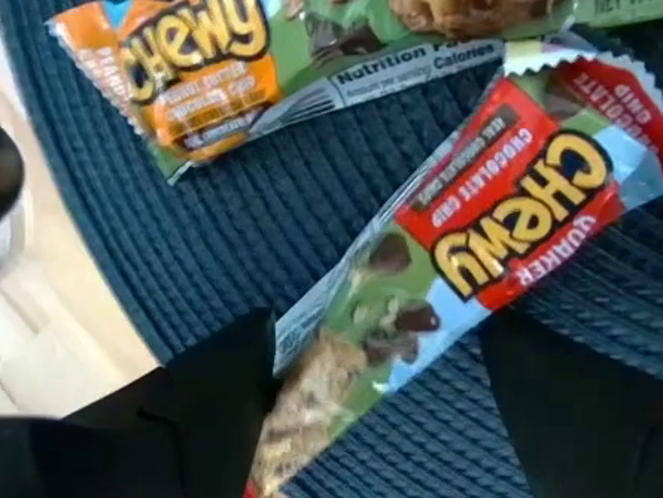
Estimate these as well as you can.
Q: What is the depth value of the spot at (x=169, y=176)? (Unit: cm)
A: around 11.6cm
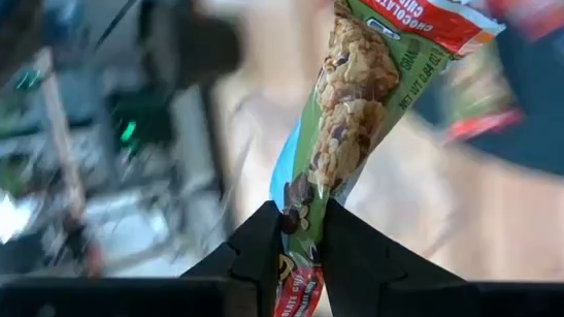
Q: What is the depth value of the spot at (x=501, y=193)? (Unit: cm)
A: around 22.7cm
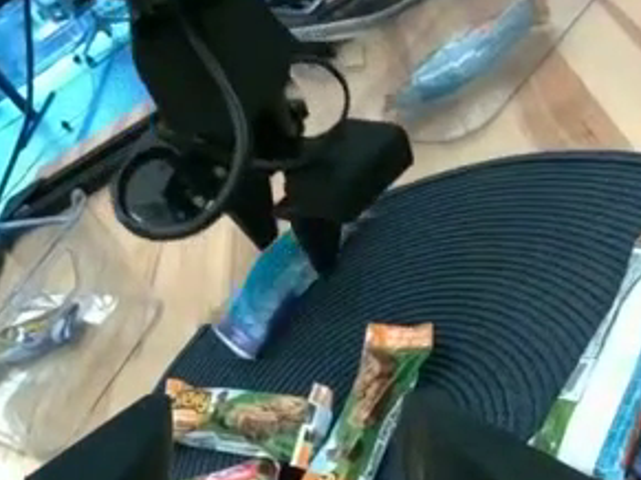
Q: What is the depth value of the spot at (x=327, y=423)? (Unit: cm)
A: around 34.8cm
